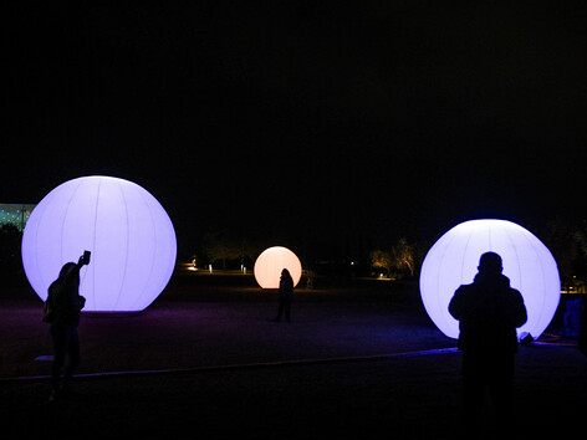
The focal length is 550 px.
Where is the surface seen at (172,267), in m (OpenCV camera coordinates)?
(-3.49, 1.38, 15.71)

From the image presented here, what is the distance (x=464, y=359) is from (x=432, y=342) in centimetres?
709

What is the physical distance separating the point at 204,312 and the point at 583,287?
3879 cm

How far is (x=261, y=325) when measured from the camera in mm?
14154

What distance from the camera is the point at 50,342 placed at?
34.4ft

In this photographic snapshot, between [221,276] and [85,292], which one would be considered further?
[221,276]

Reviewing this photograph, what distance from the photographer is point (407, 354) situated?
9.72 metres

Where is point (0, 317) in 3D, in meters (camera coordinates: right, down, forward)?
(-7.77, 2.59, 14.35)

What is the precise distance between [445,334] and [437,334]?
576 mm

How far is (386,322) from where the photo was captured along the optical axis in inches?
604

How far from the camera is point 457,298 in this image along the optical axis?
5003mm

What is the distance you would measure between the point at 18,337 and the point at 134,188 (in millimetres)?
5404

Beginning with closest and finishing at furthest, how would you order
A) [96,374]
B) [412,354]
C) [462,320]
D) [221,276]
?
[462,320] < [96,374] < [412,354] < [221,276]

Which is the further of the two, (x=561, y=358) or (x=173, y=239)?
(x=173, y=239)

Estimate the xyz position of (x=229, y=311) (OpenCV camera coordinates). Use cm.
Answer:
(-206, 293, 1761)

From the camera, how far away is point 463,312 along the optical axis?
4.88m

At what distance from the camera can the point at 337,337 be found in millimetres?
12134

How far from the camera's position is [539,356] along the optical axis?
10324 mm

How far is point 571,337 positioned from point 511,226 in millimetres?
3197

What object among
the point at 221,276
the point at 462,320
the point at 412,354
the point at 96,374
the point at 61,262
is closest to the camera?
the point at 462,320

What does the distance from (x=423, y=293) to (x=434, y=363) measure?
360cm

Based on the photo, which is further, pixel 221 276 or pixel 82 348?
pixel 221 276

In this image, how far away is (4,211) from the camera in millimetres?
63785
